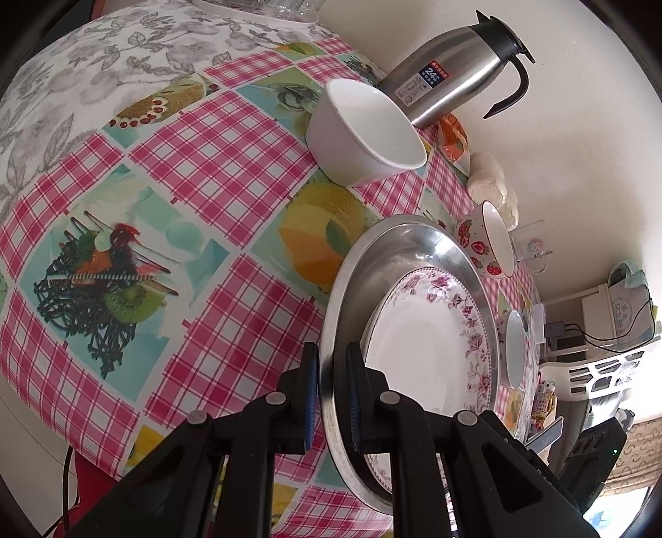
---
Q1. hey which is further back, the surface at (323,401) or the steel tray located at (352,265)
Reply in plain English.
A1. Between the surface at (323,401) and the steel tray located at (352,265), the object deeper in the scene is the steel tray located at (352,265).

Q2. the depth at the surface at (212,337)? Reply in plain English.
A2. The surface at (212,337) appears at a camera distance of 139 millimeters.

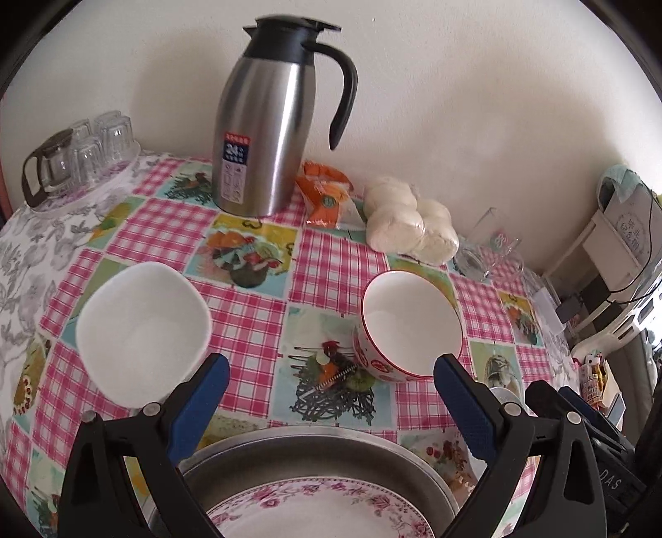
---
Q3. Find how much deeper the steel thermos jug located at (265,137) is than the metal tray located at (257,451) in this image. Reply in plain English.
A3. The depth offset of the steel thermos jug located at (265,137) relative to the metal tray located at (257,451) is 119 millimeters.

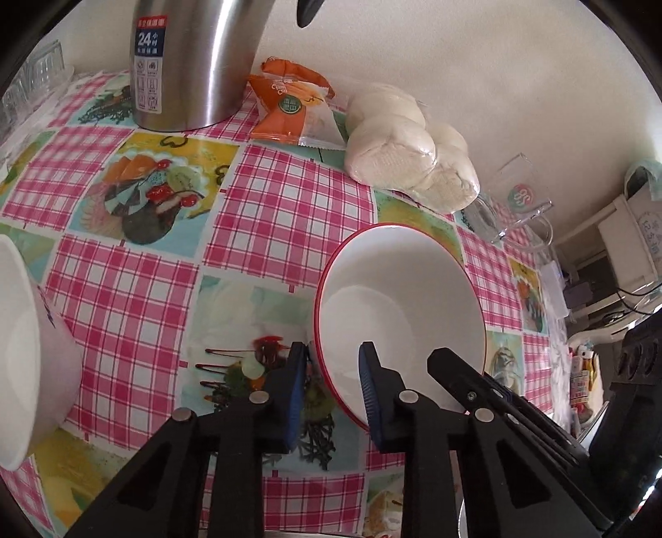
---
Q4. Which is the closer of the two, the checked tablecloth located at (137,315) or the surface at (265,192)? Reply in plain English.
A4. Checking the checked tablecloth located at (137,315) against the surface at (265,192), the one with less depth is the checked tablecloth located at (137,315).

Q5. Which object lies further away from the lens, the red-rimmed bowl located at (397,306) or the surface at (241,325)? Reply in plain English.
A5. Between the red-rimmed bowl located at (397,306) and the surface at (241,325), the greater distance from the camera belongs to the red-rimmed bowl located at (397,306).

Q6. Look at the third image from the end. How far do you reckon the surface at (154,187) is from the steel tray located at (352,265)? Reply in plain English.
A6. Straight-line distance, the surface at (154,187) to the steel tray located at (352,265): 143 millimeters.

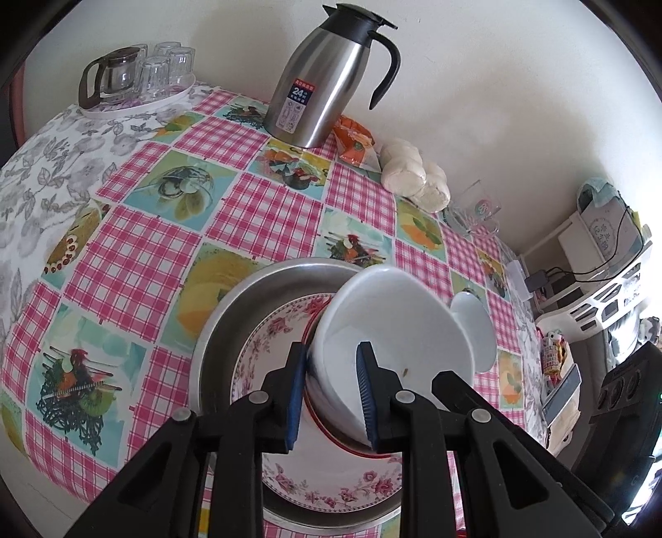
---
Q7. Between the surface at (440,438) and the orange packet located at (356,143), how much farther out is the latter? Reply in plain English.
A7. The distance from the camera to the orange packet located at (356,143) exceeds that to the surface at (440,438) by 343 millimeters.

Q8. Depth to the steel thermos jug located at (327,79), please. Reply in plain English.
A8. The distance between the camera and the steel thermos jug located at (327,79) comes out to 291 millimeters.

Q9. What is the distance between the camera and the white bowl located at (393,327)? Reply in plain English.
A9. The white bowl located at (393,327) has a depth from the camera of 172 millimeters.

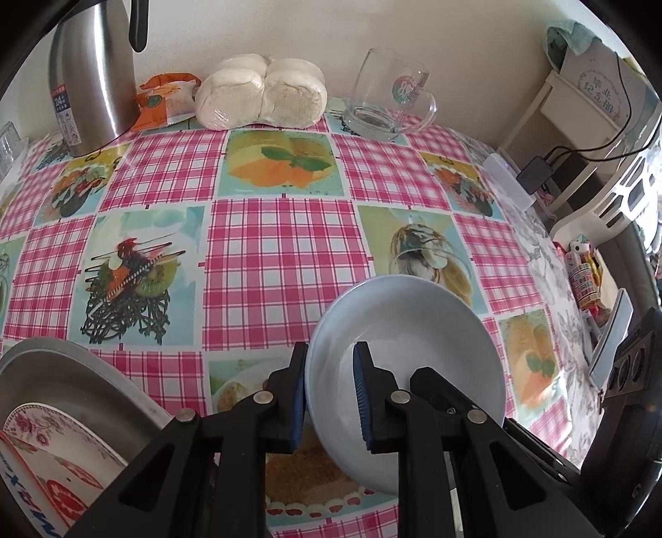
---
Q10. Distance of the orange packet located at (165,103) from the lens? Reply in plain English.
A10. From the lens, the orange packet located at (165,103) is about 190 millimeters away.

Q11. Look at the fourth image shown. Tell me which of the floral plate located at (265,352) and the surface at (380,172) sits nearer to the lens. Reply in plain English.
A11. Of the floral plate located at (265,352) and the surface at (380,172), the camera is closer to the floral plate located at (265,352).

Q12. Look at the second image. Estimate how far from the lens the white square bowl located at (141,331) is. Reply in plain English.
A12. The depth at the white square bowl located at (141,331) is 192 millimeters.

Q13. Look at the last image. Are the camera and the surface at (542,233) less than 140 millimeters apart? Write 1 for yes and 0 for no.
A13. 0

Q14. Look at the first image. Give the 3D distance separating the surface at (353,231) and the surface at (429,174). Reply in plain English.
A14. As the crow flies, the surface at (353,231) to the surface at (429,174) is 207 millimeters.

